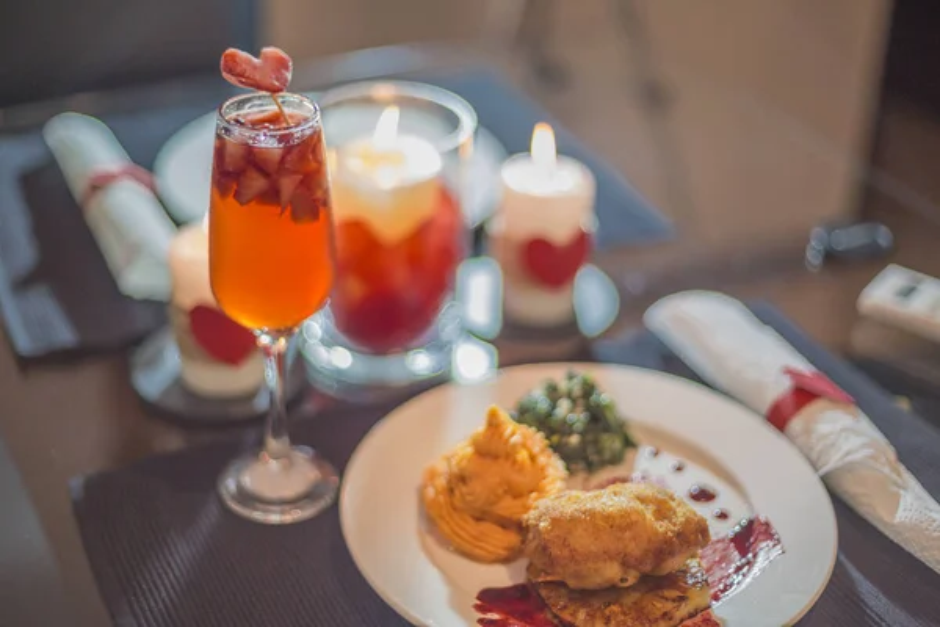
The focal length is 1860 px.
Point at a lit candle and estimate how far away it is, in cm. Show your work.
Pixel: (542, 231)
Opposite edges: (536, 325), (547, 124)
Size in pixels = √((547 - 536)² + (325 - 124)²) = 201 px
True size ≈ 12.8 cm
Depth = focal length · true size / size in pixels = 1860 · 12.8 / 201 = 118.4 cm
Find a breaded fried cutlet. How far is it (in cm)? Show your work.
Pixel: (611, 536)
Opposite edges: (524, 544), (707, 527)
Size in pixels = √((707 - 524)² + (544 - 527)²) = 184 px
True size ≈ 9.5 cm
Depth = focal length · true size / size in pixels = 1860 · 9.5 / 184 = 96.0 cm
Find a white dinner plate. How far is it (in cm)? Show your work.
Pixel: (198, 148)
Opposite edges: (154, 170), (498, 176)
Size in pixels = √((498 - 154)² + (176 - 170)²) = 344 px
True size ≈ 24.1 cm
Depth = focal length · true size / size in pixels = 1860 · 24.1 / 344 = 130.3 cm
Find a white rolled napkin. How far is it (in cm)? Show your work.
Pixel: (115, 204)
Opposite edges: (66, 113), (165, 300)
Size in pixels = √((165 - 66)² + (300 - 113)²) = 212 px
True size ≈ 14.0 cm
Depth = focal length · true size / size in pixels = 1860 · 14.0 / 212 = 122.8 cm
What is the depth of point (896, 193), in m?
1.344
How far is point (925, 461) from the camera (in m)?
1.081
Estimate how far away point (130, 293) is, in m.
1.197
